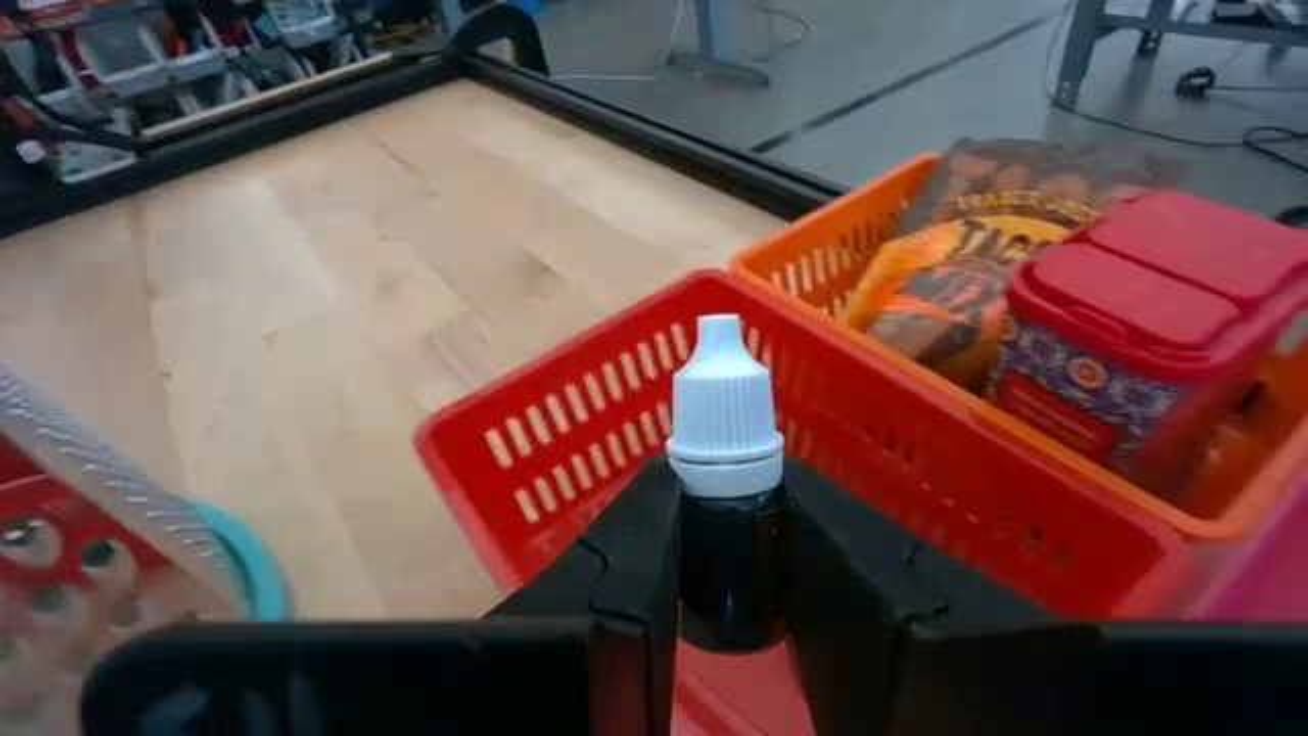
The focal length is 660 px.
### Determine the 3D coordinates of the taco seasoning packet in the camera frame, defined as x right, y down, z forward, and express them in mm.
(128, -64, 235)

### Camera-frame coordinates of the red-lidded jar (x right, y down, z forward), in mm?
(108, -15, 141)

